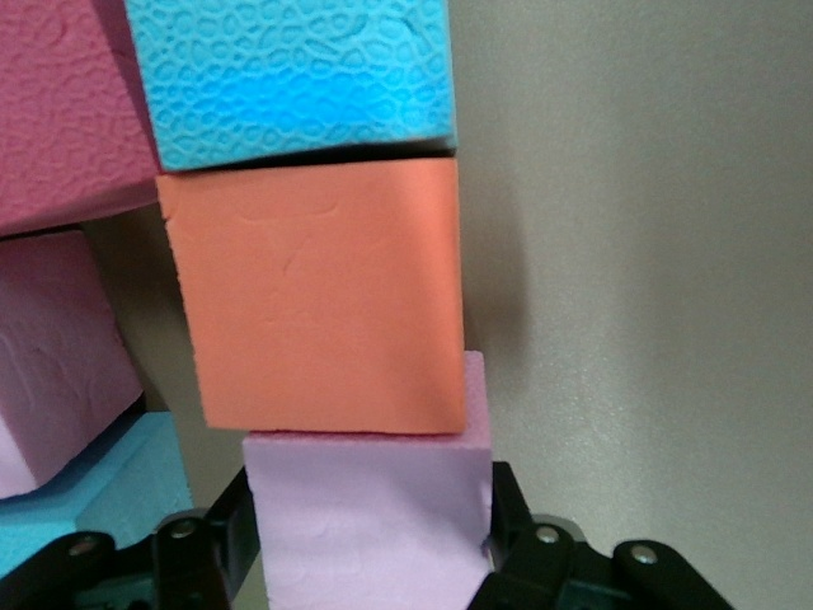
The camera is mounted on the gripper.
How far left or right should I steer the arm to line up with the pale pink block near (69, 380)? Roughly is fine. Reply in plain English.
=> The lateral shift required before the jaws line up with the pale pink block near (69, 380) is 9 cm left.
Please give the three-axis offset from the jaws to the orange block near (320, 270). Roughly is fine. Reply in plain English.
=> Expressed in the hand's own frame, the displacement to the orange block near (320, 270) is 1 cm left, 8 cm up and 6 cm back.
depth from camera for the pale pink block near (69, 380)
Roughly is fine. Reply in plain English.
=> In this image, the depth of the pale pink block near (69, 380) is roughly 15 cm.
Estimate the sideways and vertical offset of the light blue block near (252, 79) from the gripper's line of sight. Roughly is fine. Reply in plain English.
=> Lining the jaws up with the light blue block near (252, 79) requires a translation of 2 cm left and 11 cm up.
